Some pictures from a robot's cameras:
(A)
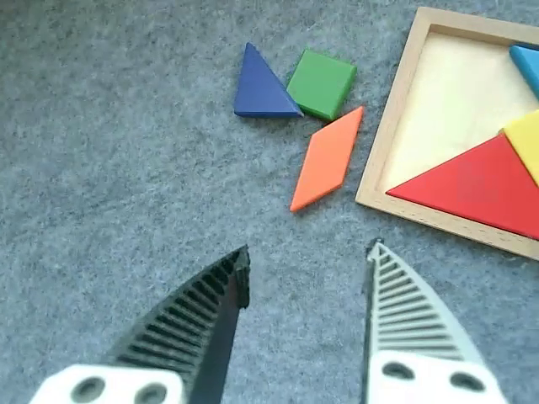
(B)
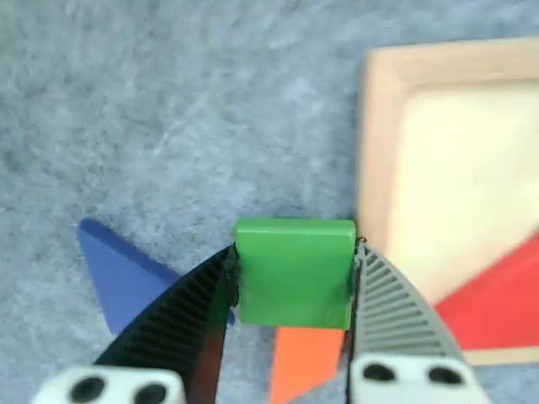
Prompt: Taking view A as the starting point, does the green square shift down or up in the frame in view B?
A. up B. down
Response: B. down

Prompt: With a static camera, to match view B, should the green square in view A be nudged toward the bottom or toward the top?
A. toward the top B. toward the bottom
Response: B. toward the bottom

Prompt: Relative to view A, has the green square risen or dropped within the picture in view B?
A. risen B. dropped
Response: B. dropped

